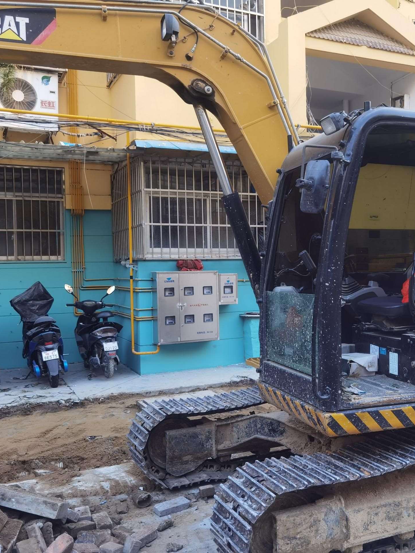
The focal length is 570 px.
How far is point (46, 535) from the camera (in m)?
3.240
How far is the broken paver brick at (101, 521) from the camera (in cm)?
349.0
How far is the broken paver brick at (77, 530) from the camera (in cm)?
341.0
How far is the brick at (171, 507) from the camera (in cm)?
390.5
